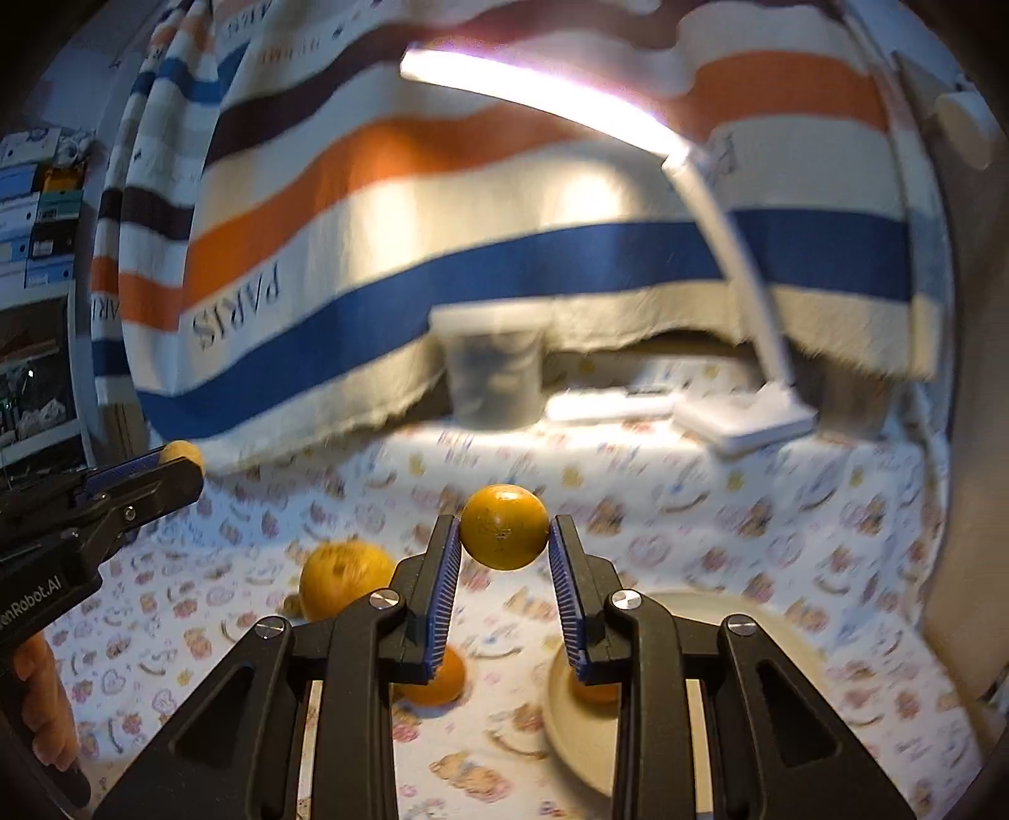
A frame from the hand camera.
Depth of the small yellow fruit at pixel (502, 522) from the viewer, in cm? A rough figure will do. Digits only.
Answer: 11
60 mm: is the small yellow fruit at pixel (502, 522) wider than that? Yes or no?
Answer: no
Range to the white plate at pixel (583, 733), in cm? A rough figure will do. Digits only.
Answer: 18
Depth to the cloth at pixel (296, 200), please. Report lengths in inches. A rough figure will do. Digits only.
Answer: 11
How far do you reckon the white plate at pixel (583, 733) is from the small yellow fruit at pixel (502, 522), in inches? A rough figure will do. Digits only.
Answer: 7
